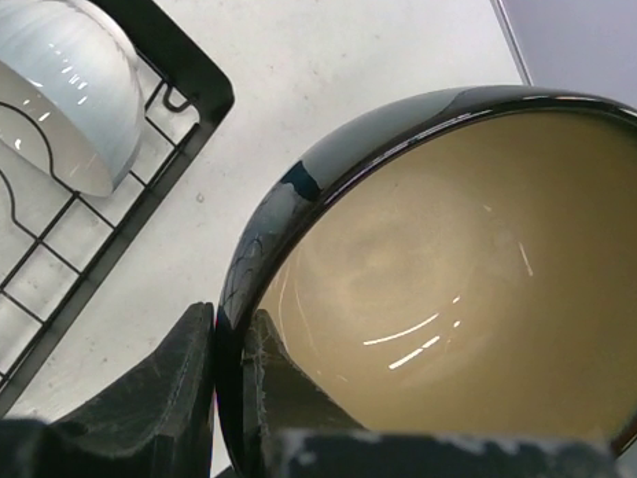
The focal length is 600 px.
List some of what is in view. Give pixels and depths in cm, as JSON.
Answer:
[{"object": "white bowl", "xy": [39, 84], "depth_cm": 24.3}]

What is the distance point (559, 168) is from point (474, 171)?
0.02 m

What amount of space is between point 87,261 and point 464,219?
10.86 inches

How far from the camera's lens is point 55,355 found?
0.35 metres

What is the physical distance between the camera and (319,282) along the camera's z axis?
0.16 metres

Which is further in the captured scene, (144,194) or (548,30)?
(548,30)

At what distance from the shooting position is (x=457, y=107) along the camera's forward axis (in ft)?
0.37

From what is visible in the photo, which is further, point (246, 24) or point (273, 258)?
point (246, 24)

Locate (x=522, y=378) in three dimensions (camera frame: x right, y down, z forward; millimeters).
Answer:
(58, 40, 178)

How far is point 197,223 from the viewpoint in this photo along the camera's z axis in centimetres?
41.6

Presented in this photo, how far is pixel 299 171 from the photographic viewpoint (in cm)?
12.1

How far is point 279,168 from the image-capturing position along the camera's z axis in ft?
1.52

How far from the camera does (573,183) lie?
15.0 centimetres

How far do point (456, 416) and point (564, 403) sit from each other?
0.03 metres

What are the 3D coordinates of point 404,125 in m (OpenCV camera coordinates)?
(0.016, -0.021, 0.114)

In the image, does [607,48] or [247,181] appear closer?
[247,181]

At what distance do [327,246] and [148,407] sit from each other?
0.287ft

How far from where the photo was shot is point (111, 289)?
37.5cm
